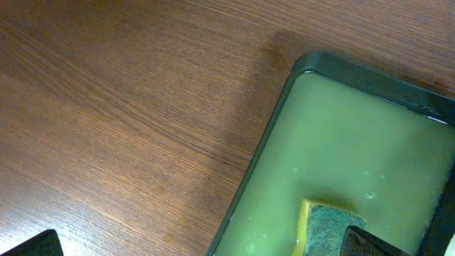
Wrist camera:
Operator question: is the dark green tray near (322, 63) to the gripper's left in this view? No.
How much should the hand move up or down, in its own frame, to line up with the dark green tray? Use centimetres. Up 1.8 centimeters.
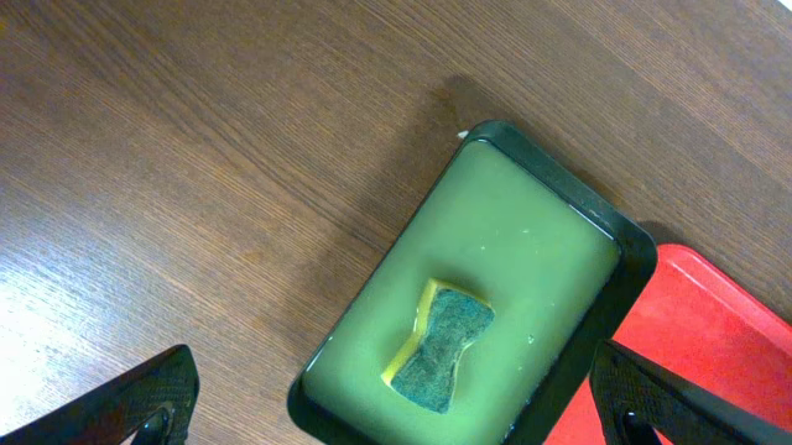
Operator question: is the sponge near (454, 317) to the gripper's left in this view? No.
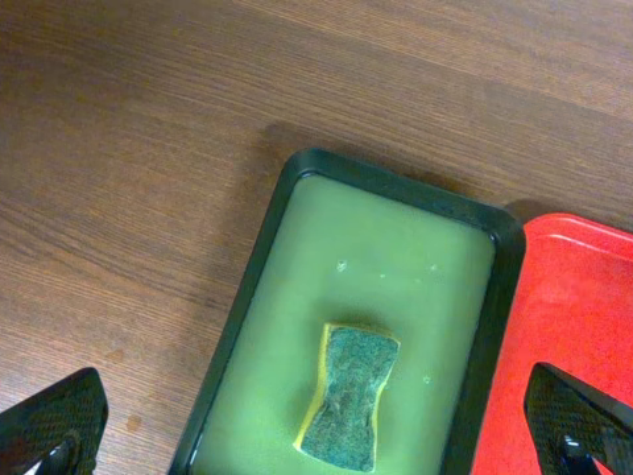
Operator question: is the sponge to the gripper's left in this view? No.
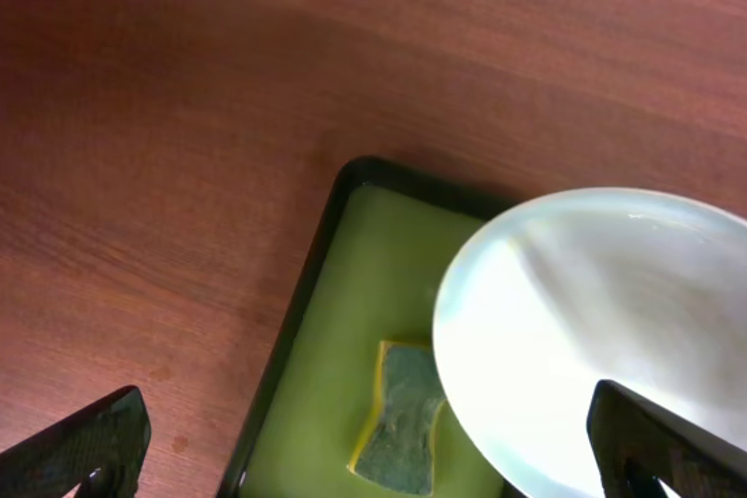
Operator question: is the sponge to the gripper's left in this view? No.
